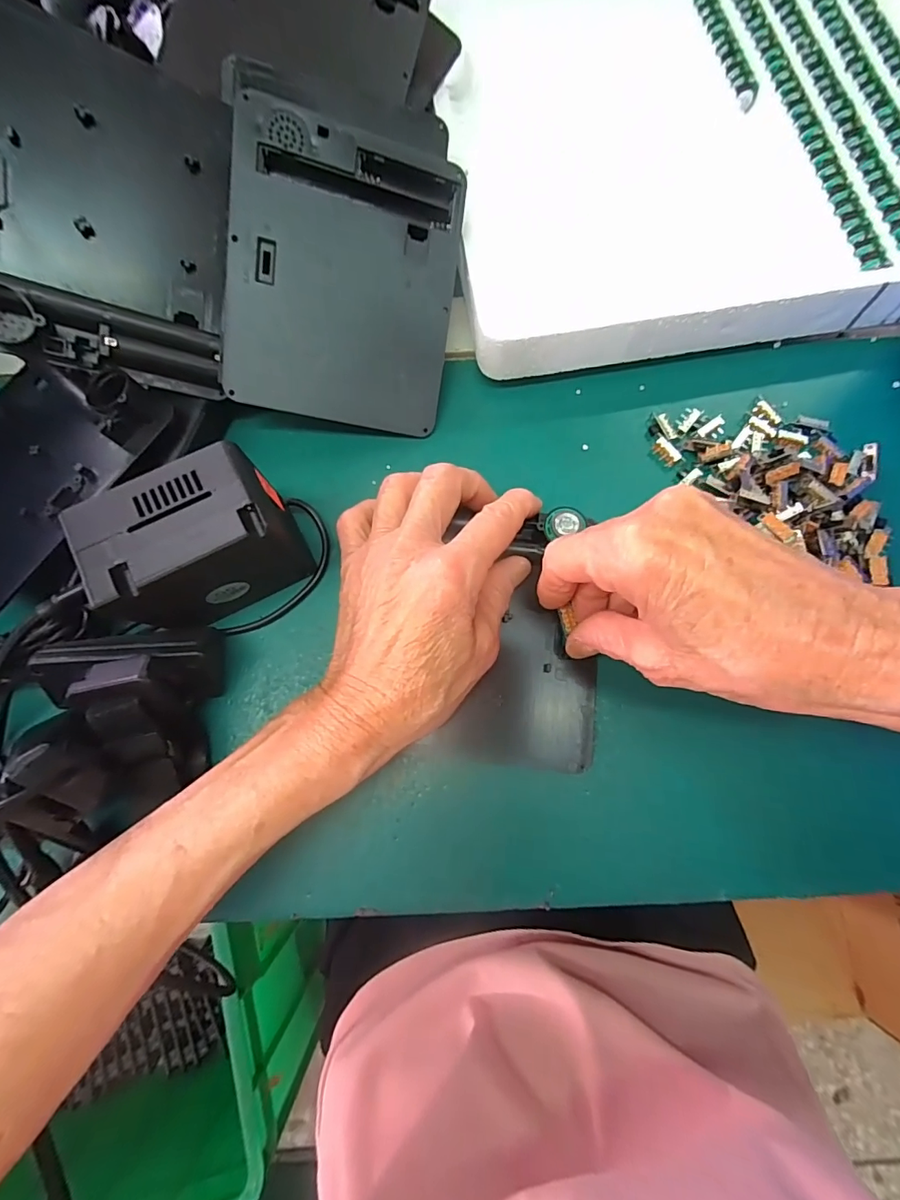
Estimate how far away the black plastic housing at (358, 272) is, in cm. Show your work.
Endpoints: (352, 103), (352, 425)
Actual span ~ 16.7 cm
Span in pixels = 425 - 103 = 322 px
Focal length ~ 470 px
Distance = focal length * actual span / span in pixels = 470 * 16.7 / 322 = 24.4 cm
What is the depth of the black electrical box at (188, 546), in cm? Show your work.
Endpoints: (83, 593), (285, 505)
Actual span ~ 10.3 cm
Span in pixels = sqrt((285 - 83)**2 + (593 - 505)**2) = 220 px
Distance = focal length * actual span / span in pixels = 470 * 10.3 / 220 = 22.0 cm
